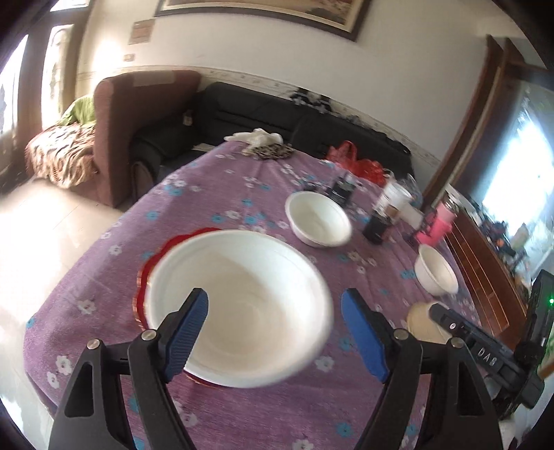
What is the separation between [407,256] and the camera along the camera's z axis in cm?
46.4

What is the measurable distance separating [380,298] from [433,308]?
174 mm

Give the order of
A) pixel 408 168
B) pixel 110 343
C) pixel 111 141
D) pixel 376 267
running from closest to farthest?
pixel 110 343
pixel 376 267
pixel 111 141
pixel 408 168

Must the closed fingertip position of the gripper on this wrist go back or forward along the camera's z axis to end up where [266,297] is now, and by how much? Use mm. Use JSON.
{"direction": "forward", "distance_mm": 78}

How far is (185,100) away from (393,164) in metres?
1.72

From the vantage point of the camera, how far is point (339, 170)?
725 millimetres

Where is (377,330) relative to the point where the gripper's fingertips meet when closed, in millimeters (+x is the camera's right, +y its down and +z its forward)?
(42, 5, -57)

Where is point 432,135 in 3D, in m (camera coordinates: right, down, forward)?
(1.425, -0.897, 1.386)

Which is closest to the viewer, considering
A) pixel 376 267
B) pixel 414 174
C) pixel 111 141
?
pixel 376 267

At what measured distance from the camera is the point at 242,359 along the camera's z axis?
16.2 centimetres

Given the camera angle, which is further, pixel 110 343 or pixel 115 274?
pixel 115 274

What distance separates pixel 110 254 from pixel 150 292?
158mm

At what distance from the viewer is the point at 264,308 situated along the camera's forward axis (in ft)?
0.67

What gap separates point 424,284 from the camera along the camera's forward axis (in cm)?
39.0

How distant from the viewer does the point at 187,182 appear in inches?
15.73

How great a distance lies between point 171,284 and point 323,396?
8.34 inches

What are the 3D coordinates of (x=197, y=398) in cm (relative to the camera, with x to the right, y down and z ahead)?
(-7.8, 16.6, 15.8)

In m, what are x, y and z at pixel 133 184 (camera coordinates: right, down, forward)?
(-0.988, -0.345, 1.222)

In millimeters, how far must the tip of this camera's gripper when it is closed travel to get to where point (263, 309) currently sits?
85

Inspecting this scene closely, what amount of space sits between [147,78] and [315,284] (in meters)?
1.46

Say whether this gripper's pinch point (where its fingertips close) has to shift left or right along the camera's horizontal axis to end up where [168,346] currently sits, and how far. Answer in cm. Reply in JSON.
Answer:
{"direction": "left", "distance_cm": 3.9}

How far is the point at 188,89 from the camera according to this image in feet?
4.33

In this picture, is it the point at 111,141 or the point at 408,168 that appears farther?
the point at 408,168

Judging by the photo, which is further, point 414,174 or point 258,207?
point 414,174

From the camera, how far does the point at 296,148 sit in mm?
1435

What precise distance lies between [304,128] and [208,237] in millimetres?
1437

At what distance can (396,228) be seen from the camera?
21.97 inches
